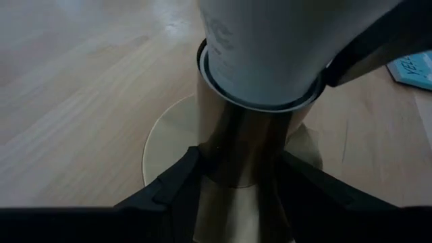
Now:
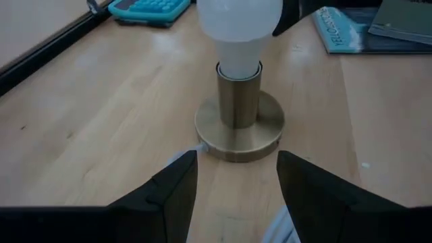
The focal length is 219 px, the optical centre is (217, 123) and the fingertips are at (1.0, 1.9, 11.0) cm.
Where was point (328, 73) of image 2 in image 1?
[400, 114]
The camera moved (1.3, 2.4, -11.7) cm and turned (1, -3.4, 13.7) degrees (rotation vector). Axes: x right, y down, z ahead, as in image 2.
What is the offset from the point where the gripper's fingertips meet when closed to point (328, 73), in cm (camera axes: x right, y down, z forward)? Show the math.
Same point in image 1: (400, 114)
Lens distortion: small
With the camera's turn undone = (400, 114) rotated by (-1, 3.4, -13.7) degrees = (415, 71)
Shift in x = 415 - 328 = 87 px
Pixels from centre = 415 - 217 = 198 px
Depth = (focal length * move right - pixels from centre * move ahead) / shift = (219 * 1.3 - 198 * (-11.7)) / 87 = (284.7 - (-2316.6)) / 87 = 2601.3 / 87 = 29.9 cm
Right of the camera = (x - centre x) * depth / focal length = (328 - 217) * 29.9 / 219 = 15.2 cm
Down from the camera = (y - centre y) * depth / focal length = (73 - 123) * 29.9 / 219 = -6.8 cm
From the fingertips = (right, down, depth) - fingertips = (15.2, -6.8, 29.9) - (1.0, 1.9, 11.0) = (14.2, -8.7, 18.9) cm
Between the fingers? no
